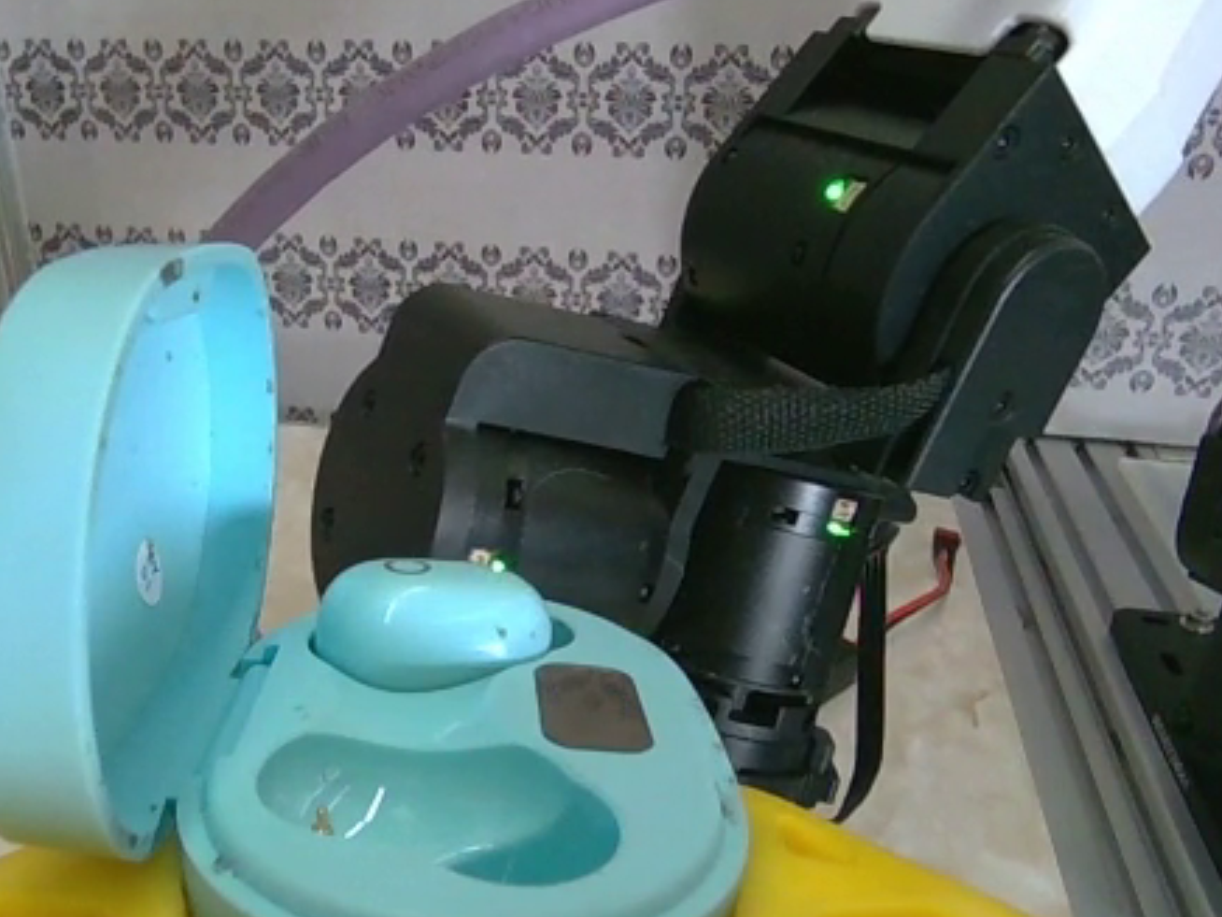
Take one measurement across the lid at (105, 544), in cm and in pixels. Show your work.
Actual size: about 3.7 cm
Edges: (86, 851), (125, 246)
Apparent size = sqrt((125 - 86)^2 + (851 - 246)^2) = 606 px
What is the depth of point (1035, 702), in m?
0.491
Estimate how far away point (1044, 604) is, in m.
0.556
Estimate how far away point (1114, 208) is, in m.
0.218
